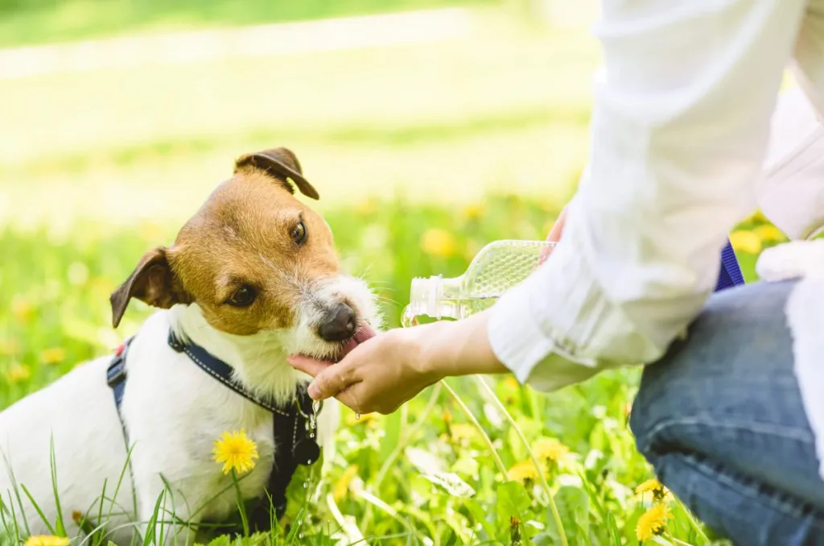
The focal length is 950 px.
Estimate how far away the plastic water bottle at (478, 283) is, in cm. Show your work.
Edges: (402, 316), (555, 244)
Real size ≈ 42.4 cm
Size in pixels = √((555 − 402)² + (316 − 244)²) = 169 px
Distance = focal length × real size ÷ size in pixels = 950 × 42.4 ÷ 169 = 238.3 cm
